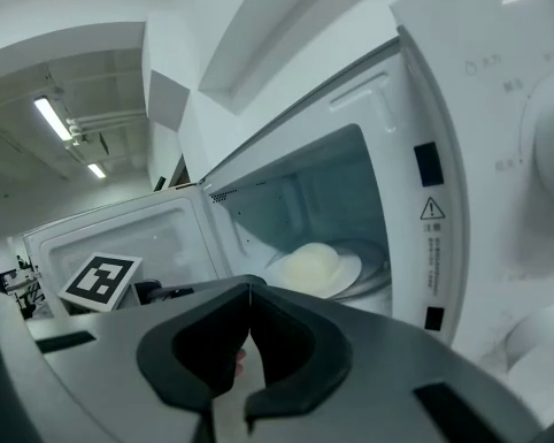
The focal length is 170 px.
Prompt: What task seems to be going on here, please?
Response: Putting food in or taking it out of a microwave

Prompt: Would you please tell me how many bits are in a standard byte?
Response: Eight bits

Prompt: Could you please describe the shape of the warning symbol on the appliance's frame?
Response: The warning symbol is a triangle with an exclamation mark inside.

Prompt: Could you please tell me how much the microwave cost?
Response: I can't tell the microwave's price from this photo.

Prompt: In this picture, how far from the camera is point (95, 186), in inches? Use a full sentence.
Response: Point (95, 186) appears at a camera distance of 121.1 inches.

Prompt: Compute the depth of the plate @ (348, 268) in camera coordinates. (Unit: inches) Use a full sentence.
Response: The range from the camera to the plate @ (348, 268) is 9.2 inches.

